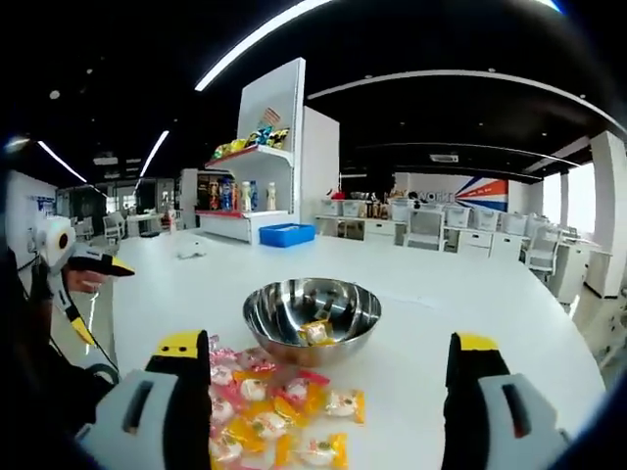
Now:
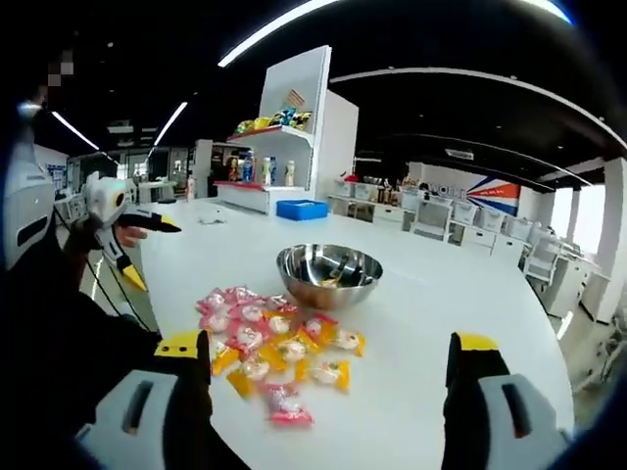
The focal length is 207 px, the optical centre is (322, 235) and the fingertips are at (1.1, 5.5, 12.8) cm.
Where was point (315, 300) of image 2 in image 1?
[297, 358]
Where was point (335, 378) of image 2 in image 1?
[328, 459]
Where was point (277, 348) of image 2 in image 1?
[251, 423]
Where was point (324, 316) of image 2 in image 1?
[310, 374]
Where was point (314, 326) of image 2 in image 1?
[298, 390]
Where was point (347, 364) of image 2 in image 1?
[343, 439]
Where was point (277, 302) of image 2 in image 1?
[252, 357]
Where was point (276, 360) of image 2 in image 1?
[251, 439]
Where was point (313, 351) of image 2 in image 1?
[298, 424]
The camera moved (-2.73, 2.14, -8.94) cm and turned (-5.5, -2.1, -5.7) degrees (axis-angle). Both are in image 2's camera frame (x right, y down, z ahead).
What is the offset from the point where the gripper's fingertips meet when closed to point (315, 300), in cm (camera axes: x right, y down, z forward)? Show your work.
In image 1: (297, 358)
Lens distortion: too large to triangulate
Estimated depth ≈ 31.5 cm
Right of the camera ≈ -1.1 cm
Down from the camera ≈ 10.2 cm
From the fingertips = (right, down, depth) − fingertips = (-1.1, 10.2, 31.5) − (1.1, 5.5, 12.8) = (-2.2, 4.7, 18.7) cm
Between the fingers? no
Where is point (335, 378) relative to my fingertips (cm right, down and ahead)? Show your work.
In image 1: (328, 459)
Lens distortion: too large to triangulate
Estimated depth ≈ 21.3 cm
Right of the camera ≈ 1.6 cm
Down from the camera ≈ 17.9 cm
From the fingertips = (right, down, depth) − fingertips = (1.6, 17.9, 21.3) − (1.1, 5.5, 12.8) = (0.5, 12.4, 8.5) cm
Between the fingers? no
